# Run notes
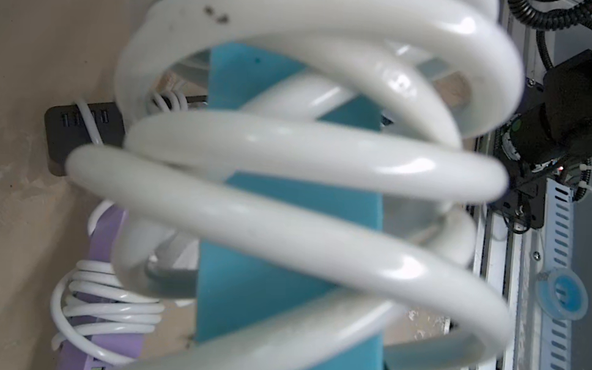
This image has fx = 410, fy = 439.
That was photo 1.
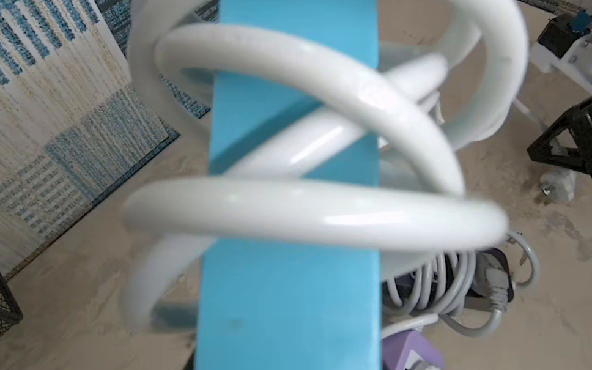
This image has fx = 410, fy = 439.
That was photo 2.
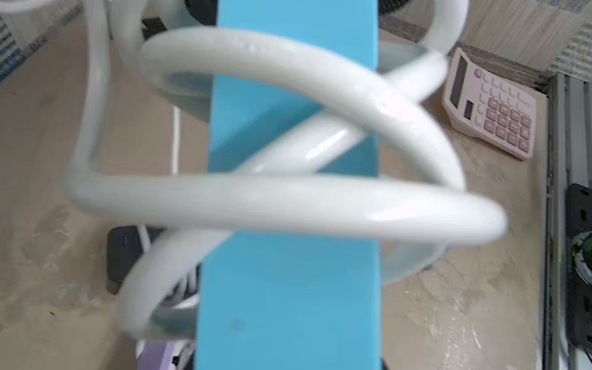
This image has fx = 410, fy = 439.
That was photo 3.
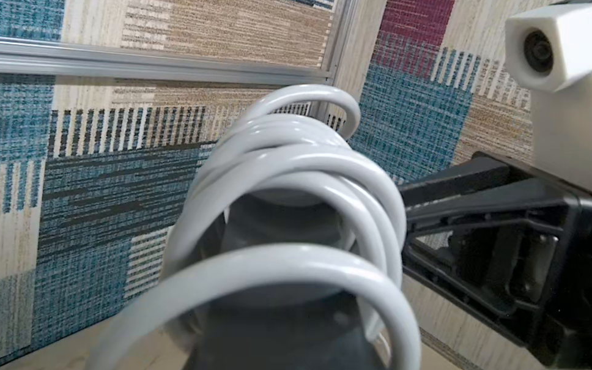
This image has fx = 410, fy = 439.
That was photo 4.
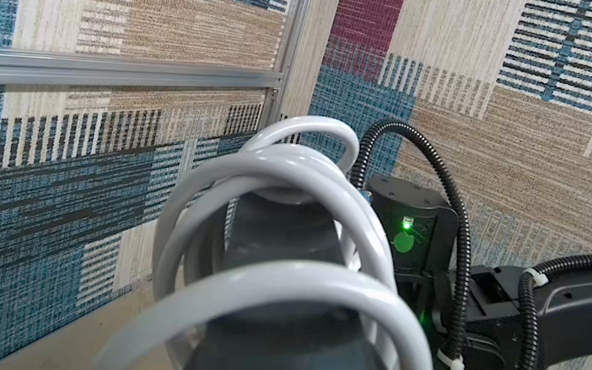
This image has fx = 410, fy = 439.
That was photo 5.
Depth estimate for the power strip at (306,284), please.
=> about 8.1 cm
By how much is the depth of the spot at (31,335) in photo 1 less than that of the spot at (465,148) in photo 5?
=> 40.5 cm
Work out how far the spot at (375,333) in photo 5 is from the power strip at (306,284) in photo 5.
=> about 2.3 cm
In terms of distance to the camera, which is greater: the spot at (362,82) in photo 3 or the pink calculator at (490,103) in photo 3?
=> the pink calculator at (490,103) in photo 3
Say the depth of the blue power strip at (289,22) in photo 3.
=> about 7.3 cm
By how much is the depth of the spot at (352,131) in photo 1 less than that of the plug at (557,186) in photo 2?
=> 40.0 cm
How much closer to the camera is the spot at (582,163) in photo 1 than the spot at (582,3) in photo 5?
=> 9.6 cm
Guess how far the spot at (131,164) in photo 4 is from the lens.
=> about 58.5 cm
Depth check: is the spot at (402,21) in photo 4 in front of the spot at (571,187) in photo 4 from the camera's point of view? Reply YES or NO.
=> NO
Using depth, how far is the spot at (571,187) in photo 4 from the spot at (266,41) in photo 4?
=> about 58.4 cm
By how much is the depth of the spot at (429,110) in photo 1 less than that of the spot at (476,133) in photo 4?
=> 66.2 cm
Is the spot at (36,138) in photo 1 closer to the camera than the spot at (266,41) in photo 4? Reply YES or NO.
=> YES
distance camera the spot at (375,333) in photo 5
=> about 9.3 cm
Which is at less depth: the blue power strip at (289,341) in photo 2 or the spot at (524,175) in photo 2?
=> the blue power strip at (289,341) in photo 2
